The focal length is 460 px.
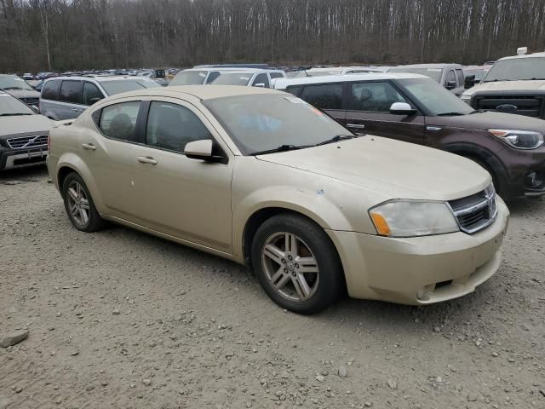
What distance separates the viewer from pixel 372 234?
2.86 meters

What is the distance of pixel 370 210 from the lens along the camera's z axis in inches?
113

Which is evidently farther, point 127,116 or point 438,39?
point 438,39

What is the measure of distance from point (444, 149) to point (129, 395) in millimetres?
4946

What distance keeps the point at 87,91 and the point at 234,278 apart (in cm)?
833

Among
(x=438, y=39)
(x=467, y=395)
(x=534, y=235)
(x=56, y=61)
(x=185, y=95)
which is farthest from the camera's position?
(x=56, y=61)

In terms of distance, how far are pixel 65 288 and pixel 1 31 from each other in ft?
190

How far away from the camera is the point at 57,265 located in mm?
4359

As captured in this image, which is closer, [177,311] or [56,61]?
[177,311]

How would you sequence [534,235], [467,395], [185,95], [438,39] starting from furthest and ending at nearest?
[438,39]
[534,235]
[185,95]
[467,395]

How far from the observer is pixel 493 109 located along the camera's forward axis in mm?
8391

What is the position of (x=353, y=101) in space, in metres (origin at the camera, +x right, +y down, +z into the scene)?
(1.25, -1.58, 7.00)

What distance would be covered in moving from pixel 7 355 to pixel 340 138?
308 centimetres

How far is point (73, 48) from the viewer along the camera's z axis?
5738 centimetres

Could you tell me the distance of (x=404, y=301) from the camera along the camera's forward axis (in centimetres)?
294

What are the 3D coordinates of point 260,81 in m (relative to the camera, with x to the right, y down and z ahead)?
(-0.35, -3.46, 12.84)

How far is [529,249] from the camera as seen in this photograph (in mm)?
4461

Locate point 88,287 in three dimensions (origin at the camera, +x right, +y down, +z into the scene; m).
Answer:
(-1.57, 0.71, 3.89)

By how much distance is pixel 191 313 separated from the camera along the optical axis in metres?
3.44

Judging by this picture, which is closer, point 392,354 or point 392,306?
point 392,354

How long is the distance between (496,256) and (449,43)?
137 ft

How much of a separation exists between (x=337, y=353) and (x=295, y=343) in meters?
0.29

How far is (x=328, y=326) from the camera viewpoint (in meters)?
3.17
